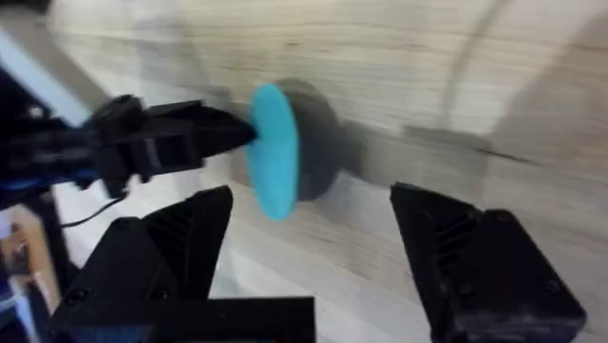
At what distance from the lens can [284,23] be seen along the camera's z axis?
28.4 centimetres

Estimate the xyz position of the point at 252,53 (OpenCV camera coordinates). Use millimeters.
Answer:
(-46, -106, 314)

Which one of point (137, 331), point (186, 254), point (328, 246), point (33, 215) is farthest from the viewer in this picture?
point (33, 215)

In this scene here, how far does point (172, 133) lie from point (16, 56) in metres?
0.117

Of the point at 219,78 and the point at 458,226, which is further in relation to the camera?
the point at 219,78

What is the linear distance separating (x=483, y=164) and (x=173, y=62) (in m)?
0.326

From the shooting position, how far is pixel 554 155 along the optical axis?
20.2 centimetres

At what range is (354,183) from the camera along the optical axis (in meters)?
0.290

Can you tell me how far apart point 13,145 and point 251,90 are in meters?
0.196

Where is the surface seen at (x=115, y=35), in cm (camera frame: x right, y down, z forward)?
(-23.4, -16.9, 43.5)

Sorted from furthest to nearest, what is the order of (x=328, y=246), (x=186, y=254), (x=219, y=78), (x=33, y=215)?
1. (x=33, y=215)
2. (x=219, y=78)
3. (x=328, y=246)
4. (x=186, y=254)

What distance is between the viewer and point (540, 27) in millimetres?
188

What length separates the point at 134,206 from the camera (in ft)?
1.778

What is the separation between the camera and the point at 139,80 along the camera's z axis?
0.432 m

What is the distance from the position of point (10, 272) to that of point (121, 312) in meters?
1.747

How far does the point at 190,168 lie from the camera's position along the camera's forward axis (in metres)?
0.295

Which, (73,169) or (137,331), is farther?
(73,169)

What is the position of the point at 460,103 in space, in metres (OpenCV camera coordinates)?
(0.101, -0.044, 0.224)

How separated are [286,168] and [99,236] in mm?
542

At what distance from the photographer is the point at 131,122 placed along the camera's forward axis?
0.287 metres

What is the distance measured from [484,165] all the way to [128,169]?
0.862ft

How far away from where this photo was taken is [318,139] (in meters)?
0.299

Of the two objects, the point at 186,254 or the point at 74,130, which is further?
the point at 74,130
